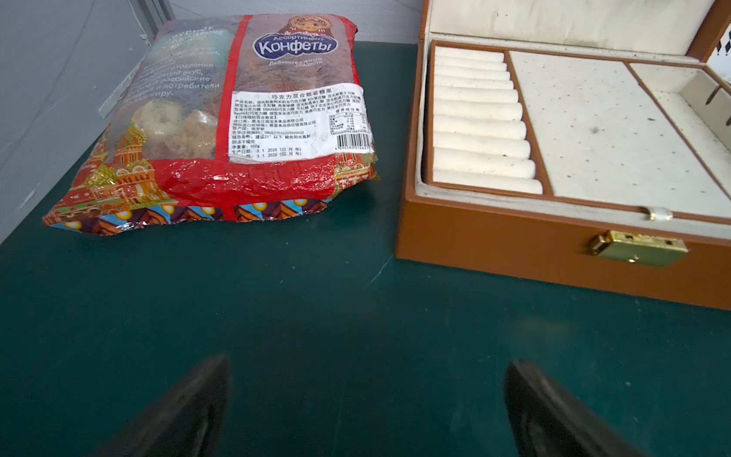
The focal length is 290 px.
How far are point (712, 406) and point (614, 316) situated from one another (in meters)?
0.050

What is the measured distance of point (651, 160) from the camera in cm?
16.0

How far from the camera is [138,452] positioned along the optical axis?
0.065 metres

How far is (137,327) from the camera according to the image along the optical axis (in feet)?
0.542

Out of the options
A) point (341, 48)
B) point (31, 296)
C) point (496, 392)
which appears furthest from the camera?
point (341, 48)

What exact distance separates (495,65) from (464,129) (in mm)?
81

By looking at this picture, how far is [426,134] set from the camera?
0.172 meters

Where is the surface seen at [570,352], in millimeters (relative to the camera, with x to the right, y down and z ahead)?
(112, 63, 163)

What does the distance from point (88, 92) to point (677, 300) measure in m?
0.539

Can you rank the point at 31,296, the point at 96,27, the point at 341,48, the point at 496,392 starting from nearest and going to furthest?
the point at 496,392, the point at 31,296, the point at 341,48, the point at 96,27

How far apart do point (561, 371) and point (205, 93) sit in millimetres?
274

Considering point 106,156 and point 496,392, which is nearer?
point 496,392

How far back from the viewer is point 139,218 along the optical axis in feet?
0.628

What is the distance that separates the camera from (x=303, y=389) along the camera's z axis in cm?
15.1

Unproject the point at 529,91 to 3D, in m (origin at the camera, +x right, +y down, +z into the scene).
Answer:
(0.113, -0.089, 0.195)

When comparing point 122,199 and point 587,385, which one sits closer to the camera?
point 587,385

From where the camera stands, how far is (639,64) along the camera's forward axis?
0.219 metres

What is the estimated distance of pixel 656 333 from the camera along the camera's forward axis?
168mm

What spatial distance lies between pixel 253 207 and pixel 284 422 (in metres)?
0.117

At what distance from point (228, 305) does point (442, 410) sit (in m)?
0.126

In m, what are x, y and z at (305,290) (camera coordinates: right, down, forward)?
(-0.036, 0.034, 0.178)

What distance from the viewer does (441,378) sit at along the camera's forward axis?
155 millimetres

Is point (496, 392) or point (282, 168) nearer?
point (496, 392)
